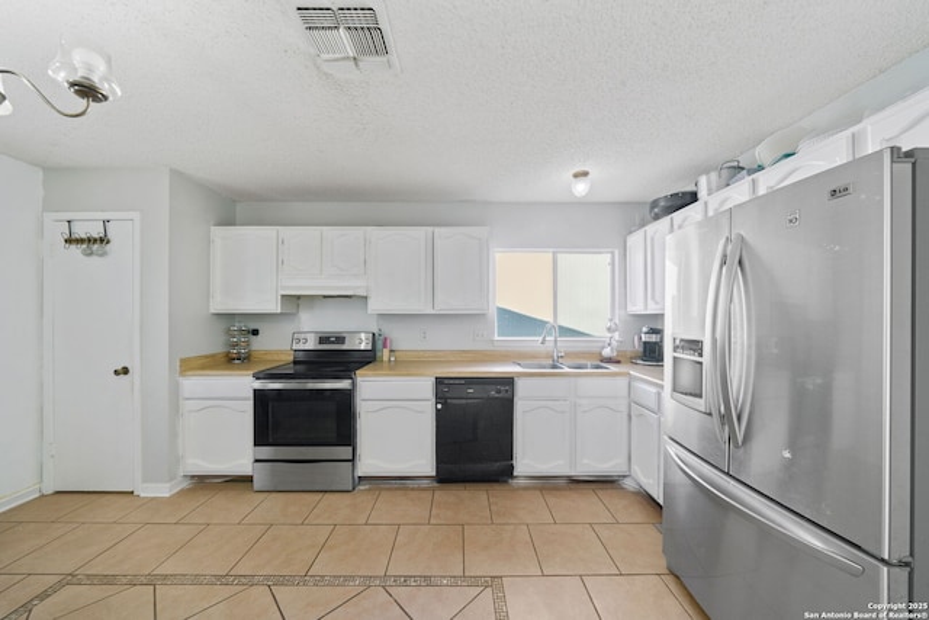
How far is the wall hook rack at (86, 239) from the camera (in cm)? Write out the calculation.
Edges: (62, 237), (110, 238)
Actual size ≈ 35.4 cm
Size in the image = √((110 - 62)² + (238 - 237)²) = 48 px
Focal length ≈ 390 px
Distance = focal length · actual size / size in the image = 390 · 35.4 / 48 = 287.6 cm
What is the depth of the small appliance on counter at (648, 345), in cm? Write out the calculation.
Edges: (648, 325), (648, 364)
Actual size ≈ 33.4 cm
Size in the image = 364 - 325 = 39 px
Distance = focal length · actual size / size in the image = 390 · 33.4 / 39 = 334.0 cm
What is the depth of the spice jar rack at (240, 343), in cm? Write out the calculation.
Edges: (238, 324), (238, 363)
Actual size ≈ 35.0 cm
Size in the image = 363 - 324 = 39 px
Distance = focal length · actual size / size in the image = 390 · 35.0 / 39 = 350.0 cm
